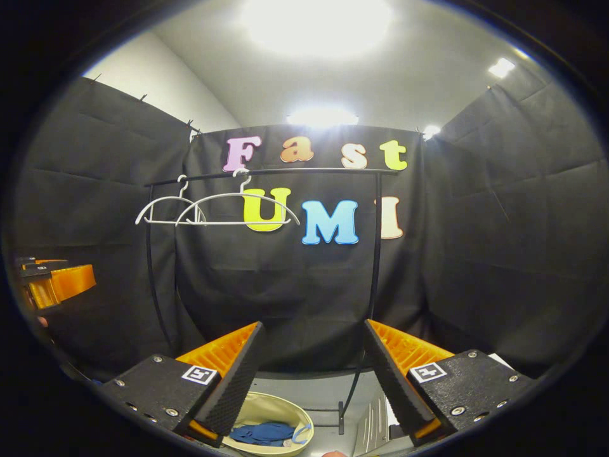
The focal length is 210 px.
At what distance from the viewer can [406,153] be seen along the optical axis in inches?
48.04

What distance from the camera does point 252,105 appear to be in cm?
248.9

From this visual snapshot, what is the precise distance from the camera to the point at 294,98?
2.358 metres

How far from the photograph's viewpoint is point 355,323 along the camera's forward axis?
3.519 feet

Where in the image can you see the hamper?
[294,413]

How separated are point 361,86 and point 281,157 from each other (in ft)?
6.511

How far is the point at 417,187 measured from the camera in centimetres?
116.4

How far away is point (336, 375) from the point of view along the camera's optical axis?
1006mm

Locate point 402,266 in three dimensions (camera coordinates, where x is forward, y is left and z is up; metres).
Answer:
(1.113, -0.595, -0.260)

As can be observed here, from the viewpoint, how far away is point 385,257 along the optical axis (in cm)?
113.3

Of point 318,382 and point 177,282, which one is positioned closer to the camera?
point 318,382

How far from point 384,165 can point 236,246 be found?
3.713ft

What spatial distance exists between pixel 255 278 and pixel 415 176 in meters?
1.276

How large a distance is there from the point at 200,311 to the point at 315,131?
1636 mm

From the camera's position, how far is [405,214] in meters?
1.161

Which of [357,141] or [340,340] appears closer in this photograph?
[340,340]

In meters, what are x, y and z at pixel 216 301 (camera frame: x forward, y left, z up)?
(1.128, 0.565, -0.518)
